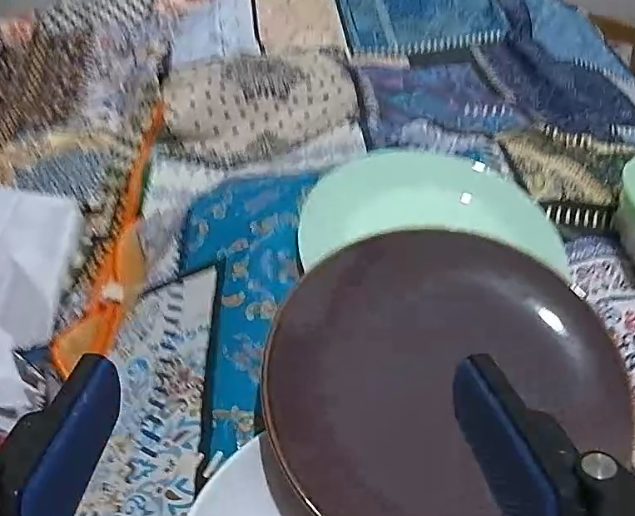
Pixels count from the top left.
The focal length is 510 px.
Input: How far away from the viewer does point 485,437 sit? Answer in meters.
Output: approximately 0.088 m
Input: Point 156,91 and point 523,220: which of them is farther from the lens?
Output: point 156,91
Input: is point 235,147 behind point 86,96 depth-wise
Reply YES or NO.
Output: NO
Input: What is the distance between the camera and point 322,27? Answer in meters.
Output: approximately 0.713 m
